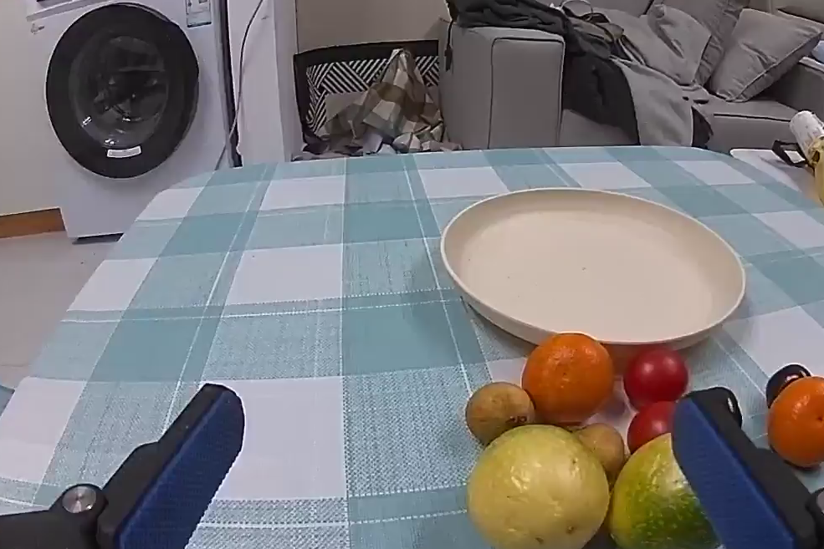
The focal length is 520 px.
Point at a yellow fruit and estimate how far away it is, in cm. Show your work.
Position in the image: (500, 405)
Edges: (466, 424), (527, 395)
Span in the image = √((527 − 466)² + (424 − 395)²) = 68 px
Real span ≈ 2.8 cm
Distance = focal length × real span / span in the image = 520 × 2.8 / 68 = 21.4 cm
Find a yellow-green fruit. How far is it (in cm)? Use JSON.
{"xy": [537, 492], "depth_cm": 14.2}
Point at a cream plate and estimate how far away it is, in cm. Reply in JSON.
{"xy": [621, 270], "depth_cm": 33.9}
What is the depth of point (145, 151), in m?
1.168
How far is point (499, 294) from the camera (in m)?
0.312
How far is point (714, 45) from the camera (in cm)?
144.3
